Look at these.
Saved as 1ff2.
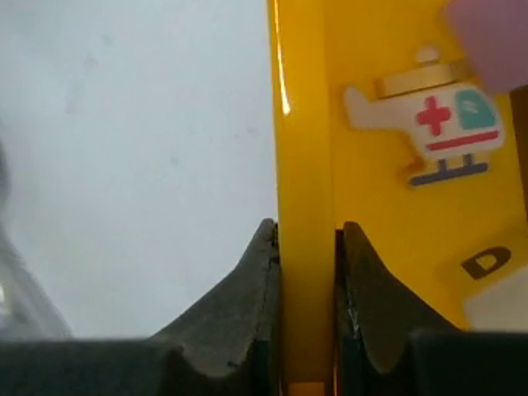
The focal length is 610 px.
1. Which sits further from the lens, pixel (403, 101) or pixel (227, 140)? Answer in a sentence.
Between pixel (227, 140) and pixel (403, 101), the object deeper in the scene is pixel (227, 140).
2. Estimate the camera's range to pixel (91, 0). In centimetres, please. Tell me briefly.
The camera is separated from pixel (91, 0) by 39.4 centimetres.
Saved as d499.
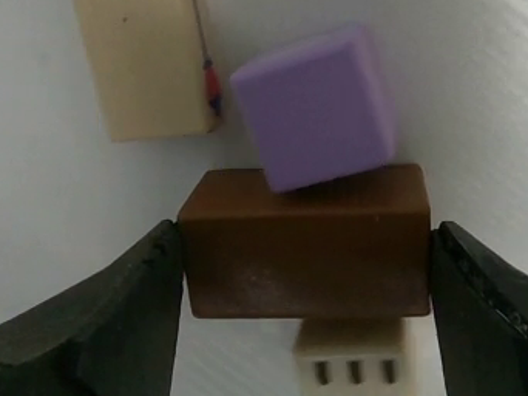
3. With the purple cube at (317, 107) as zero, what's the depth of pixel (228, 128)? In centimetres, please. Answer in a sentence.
Pixel (228, 128) sits deeper in the scene than the purple cube at (317, 107), by 3.8 centimetres.
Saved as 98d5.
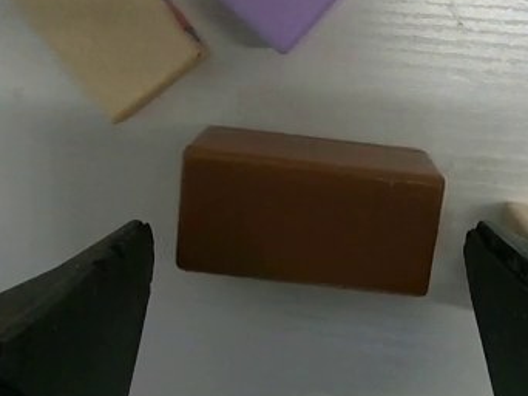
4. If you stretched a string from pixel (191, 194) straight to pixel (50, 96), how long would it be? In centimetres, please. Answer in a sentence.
The direct distance between pixel (191, 194) and pixel (50, 96) works out to 5.6 centimetres.
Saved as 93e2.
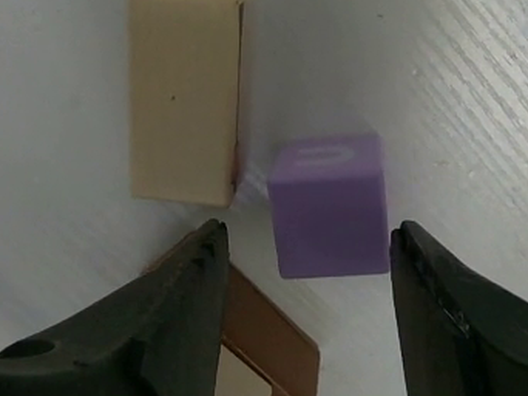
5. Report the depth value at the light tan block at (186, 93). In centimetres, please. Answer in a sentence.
The light tan block at (186, 93) appears at a camera distance of 16.3 centimetres.
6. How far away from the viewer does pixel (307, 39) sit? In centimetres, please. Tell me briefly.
In camera coordinates, pixel (307, 39) has a depth of 16.6 centimetres.
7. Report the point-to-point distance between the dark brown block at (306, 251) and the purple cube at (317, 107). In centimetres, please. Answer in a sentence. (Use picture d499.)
Between the dark brown block at (306, 251) and the purple cube at (317, 107), the distance is 3.3 centimetres.
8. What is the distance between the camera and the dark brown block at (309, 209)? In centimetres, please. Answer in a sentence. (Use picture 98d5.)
From where the picture was taken, the dark brown block at (309, 209) is about 13.8 centimetres away.
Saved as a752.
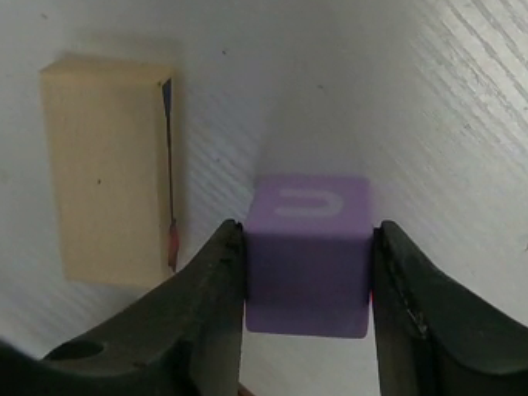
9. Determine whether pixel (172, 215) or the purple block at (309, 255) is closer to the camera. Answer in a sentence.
Of pixel (172, 215) and the purple block at (309, 255), the lower depth value goes to the purple block at (309, 255).
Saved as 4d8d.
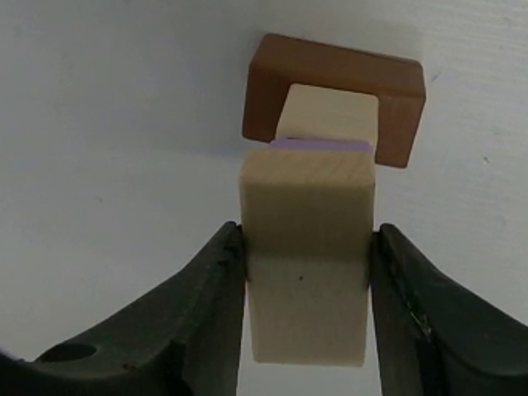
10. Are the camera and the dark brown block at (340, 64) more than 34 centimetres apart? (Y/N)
N
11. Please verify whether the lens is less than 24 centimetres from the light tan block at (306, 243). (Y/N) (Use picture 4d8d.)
Y
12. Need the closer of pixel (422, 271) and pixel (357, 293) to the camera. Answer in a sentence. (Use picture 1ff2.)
Between pixel (422, 271) and pixel (357, 293), the one that comes first in depth is pixel (357, 293).
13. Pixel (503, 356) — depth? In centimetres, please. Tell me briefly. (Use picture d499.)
The photo places pixel (503, 356) at a depth of 9.1 centimetres.
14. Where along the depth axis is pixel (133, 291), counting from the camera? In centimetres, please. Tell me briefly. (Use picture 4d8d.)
Pixel (133, 291) lies at roughly 31.2 centimetres from the camera.
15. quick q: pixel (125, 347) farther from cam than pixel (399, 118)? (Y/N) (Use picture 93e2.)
N
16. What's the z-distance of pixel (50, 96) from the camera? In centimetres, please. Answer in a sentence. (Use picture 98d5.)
From where the picture was taken, pixel (50, 96) is about 16.7 centimetres away.
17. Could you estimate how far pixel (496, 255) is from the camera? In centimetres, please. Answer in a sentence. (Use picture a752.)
The estimated depth of pixel (496, 255) from the camera is 16.6 centimetres.
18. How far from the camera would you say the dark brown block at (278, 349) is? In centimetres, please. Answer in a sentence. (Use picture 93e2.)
The dark brown block at (278, 349) has a depth from the camera of 18.9 centimetres.
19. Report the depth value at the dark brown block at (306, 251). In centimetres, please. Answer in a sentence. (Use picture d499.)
The estimated depth of the dark brown block at (306, 251) from the camera is 14.1 centimetres.
